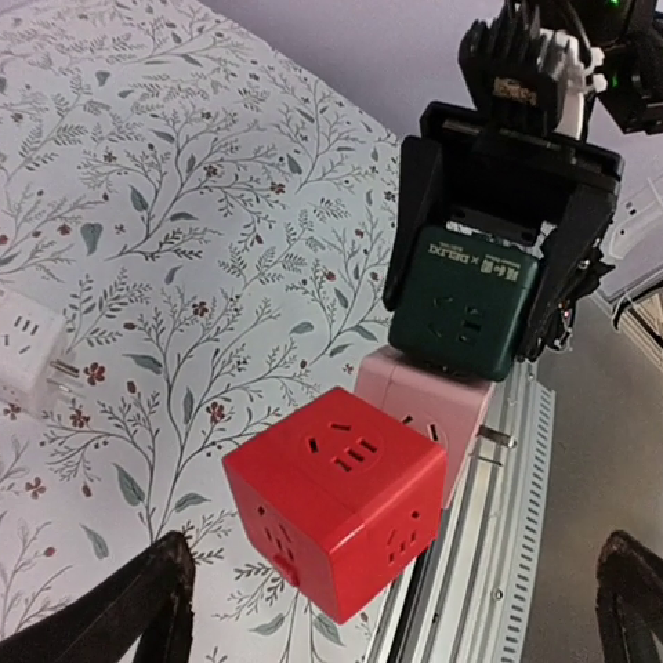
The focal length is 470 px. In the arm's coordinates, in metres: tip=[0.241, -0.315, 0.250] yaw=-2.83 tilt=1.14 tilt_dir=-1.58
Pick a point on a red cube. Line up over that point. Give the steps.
Red cube: at (336, 489)
Where the gripper would land: (185, 579)
Gap right in the image: about 0.009 m
Gap up in the image: about 0.030 m
Image right, in the arm's axes = (cos(yaw), sin(yaw)) = (cos(-2.83), sin(-2.83)) = (-0.952, -0.307)
Image up, in the arm's axes = (-sin(yaw), cos(yaw)) = (0.307, -0.952)
Move = gap right * image right + gap up * image up = 0.009 * (-0.952, -0.307) + 0.030 * (0.307, -0.952) = (0.001, -0.031) m
Target = tip + move = (0.241, -0.315) + (0.001, -0.031) = (0.242, -0.346) m
Distance to move = sqrt(0.001^2 + (-0.031)^2) = 0.031 m
Lined up before moving (within 0.02 m)? 0.031 >= 0.02, so no
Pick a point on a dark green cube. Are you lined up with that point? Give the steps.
Dark green cube: at (459, 316)
Where the gripper would land: (185, 579)
Gap right in the image: about 0.053 m
Gap up in the image: about 0.106 m
Image right, in the arm's axes = (cos(yaw), sin(yaw)) = (cos(-2.83), sin(-2.83)) = (-0.952, -0.307)
Image up, in the arm's axes = (-sin(yaw), cos(yaw)) = (0.307, -0.952)
Move = gap right * image right + gap up * image up = 0.053 * (-0.952, -0.307) + 0.106 * (0.307, -0.952) = (-0.018, -0.117) m
Target = tip + move = (0.241, -0.315) + (-0.018, -0.117) = (0.223, -0.432) m
Distance to move = sqrt((-0.018)^2 + (-0.117)^2) = 0.118 m
Lined up (within 0.02 m)? 0.118 >= 0.02, so no
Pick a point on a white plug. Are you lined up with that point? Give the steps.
White plug: at (10, 346)
Where the gripper would land: (185, 579)
Gap right in the image: about -0.144 m
Gap up in the image: about 0.102 m
Image right, in the arm's axes = (cos(yaw), sin(yaw)) = (cos(-2.83), sin(-2.83)) = (-0.952, -0.307)
Image up, in the arm's axes = (-sin(yaw), cos(yaw)) = (0.307, -0.952)
Move = gap right * image right + gap up * image up = -0.144 * (-0.952, -0.307) + 0.102 * (0.307, -0.952) = (0.168, -0.053) m
Target = tip + move = (0.241, -0.315) + (0.168, -0.053) = (0.409, -0.368) m
Distance to move = sqrt(0.168^2 + (-0.053)^2) = 0.176 m
Lined up (within 0.02 m)? 0.176 >= 0.02, so no
